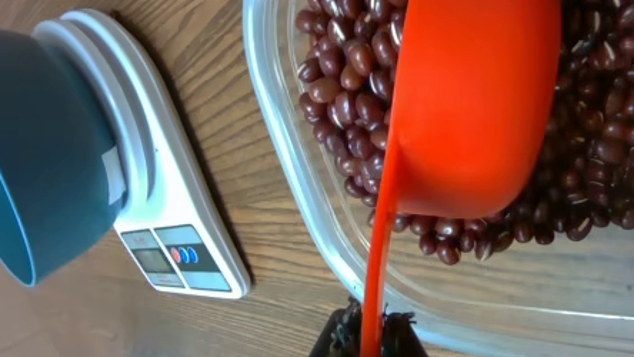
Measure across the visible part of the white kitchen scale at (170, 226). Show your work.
True span ≈ 21.2 cm
Edge pixels: (75, 12), (200, 294)
Apparent span = √((200 - 75)² + (294 - 12)²) = 308 px
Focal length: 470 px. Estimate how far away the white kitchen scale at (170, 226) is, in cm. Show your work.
Depth = focal length · true span / apparent span = 470 · 21.2 / 308 = 32.4 cm
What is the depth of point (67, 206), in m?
0.258
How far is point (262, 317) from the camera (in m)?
0.334
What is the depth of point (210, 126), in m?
0.289
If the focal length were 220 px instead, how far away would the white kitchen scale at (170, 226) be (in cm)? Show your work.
Depth = focal length · true span / apparent span = 220 · 21.2 / 308 = 15.1 cm
